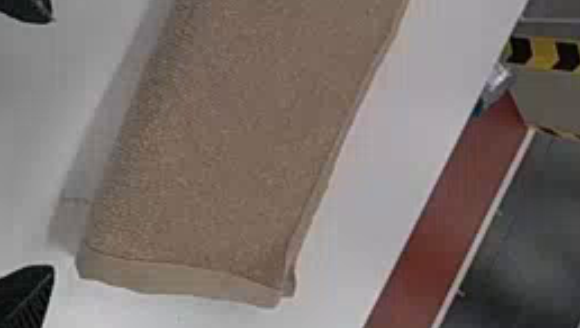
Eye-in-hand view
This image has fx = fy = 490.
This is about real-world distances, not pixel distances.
The estimated distance from the point at (248, 73) to the point at (102, 216) is 4 inches.
The picture puts the point at (95, 149) at a depth of 9 inches.
In camera coordinates, the point at (248, 73) has a depth of 10 inches.
The scene depth at the point at (102, 216) is 9 inches.
The distance between the lens and the point at (234, 207) is 11 inches.
Looking through the camera, the point at (77, 228) is about 9 inches away.
The 3D distance between the point at (91, 55) and the point at (95, 149) comes to 2 inches.
